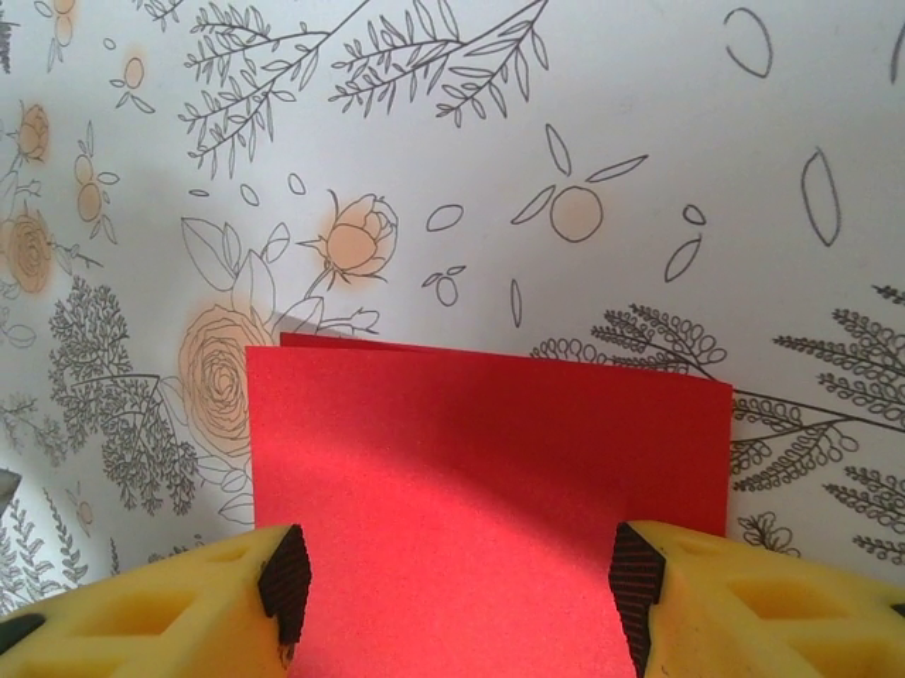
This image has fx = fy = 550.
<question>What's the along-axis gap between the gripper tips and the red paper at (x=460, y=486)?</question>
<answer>14 millimetres</answer>
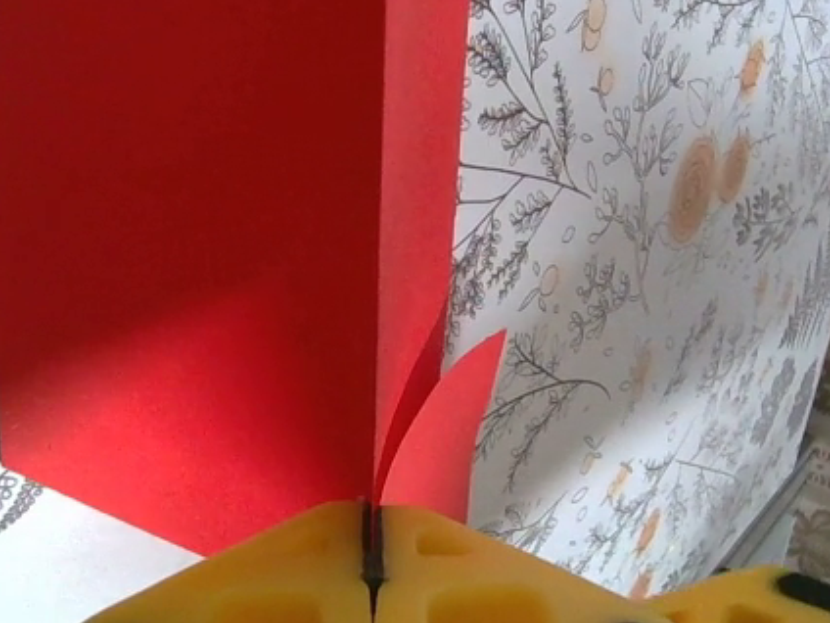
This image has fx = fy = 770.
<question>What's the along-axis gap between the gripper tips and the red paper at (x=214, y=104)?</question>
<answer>8 millimetres</answer>
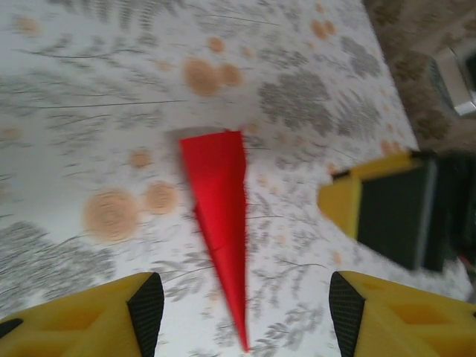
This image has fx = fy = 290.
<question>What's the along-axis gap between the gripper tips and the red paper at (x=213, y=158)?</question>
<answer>183 millimetres</answer>
